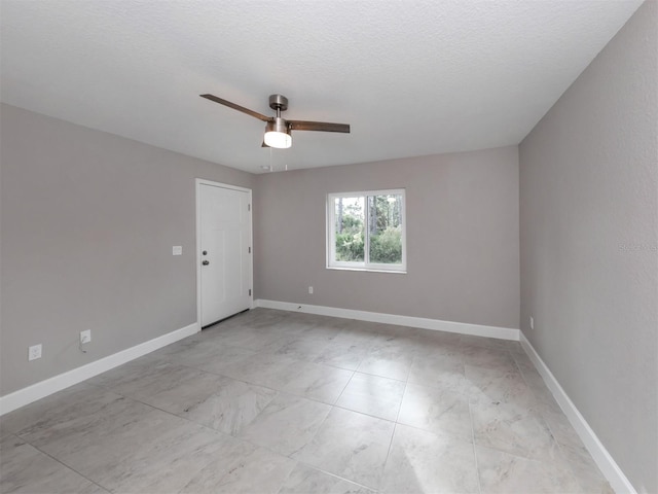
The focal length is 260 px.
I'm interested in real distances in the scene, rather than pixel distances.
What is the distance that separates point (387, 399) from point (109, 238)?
10.3 feet

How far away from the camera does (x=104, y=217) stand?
2.70 metres

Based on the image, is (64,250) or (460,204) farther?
(460,204)

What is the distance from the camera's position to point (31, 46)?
1.47m

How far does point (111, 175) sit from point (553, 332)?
4449 mm

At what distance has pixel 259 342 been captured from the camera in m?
3.33

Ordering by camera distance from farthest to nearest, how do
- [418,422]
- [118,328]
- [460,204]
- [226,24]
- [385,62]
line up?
[460,204] → [118,328] → [418,422] → [385,62] → [226,24]

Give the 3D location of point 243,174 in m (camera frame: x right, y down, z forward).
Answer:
(-1.46, -1.23, 4.46)

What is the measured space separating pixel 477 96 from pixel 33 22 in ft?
8.91

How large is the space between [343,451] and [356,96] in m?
2.48

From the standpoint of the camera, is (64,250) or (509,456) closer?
(509,456)

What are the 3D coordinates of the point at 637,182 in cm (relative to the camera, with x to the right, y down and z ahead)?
(148, -31, 126)

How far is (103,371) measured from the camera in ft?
8.72

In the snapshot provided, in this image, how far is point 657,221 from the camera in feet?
3.73

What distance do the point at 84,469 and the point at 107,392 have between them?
909mm

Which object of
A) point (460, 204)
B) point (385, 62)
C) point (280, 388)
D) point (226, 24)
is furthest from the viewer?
point (460, 204)

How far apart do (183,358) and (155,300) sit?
0.81 m

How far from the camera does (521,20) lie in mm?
1301

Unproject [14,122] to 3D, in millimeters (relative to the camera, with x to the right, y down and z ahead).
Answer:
(-2536, -1000, 2125)

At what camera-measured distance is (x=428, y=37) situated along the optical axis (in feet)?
4.61

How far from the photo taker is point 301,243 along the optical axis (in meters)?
4.47

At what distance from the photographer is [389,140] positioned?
3006 millimetres

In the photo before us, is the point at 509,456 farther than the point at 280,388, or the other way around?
the point at 280,388
